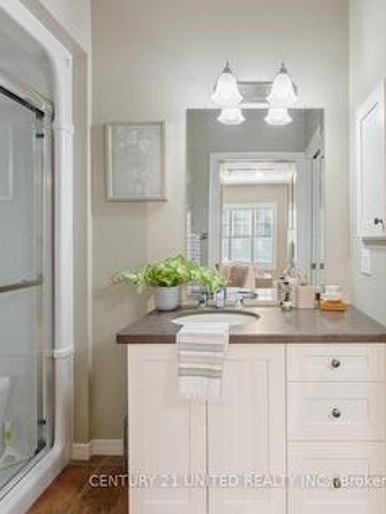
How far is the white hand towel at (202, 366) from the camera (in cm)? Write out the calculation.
Edge pixels: (203, 322), (203, 400)
Physical span ≈ 28.2 cm
Apparent span = 400 - 322 = 78 px
Focal length ≈ 420 px
Depth = focal length * physical span / apparent span = 420 * 28.2 / 78 = 151.8 cm
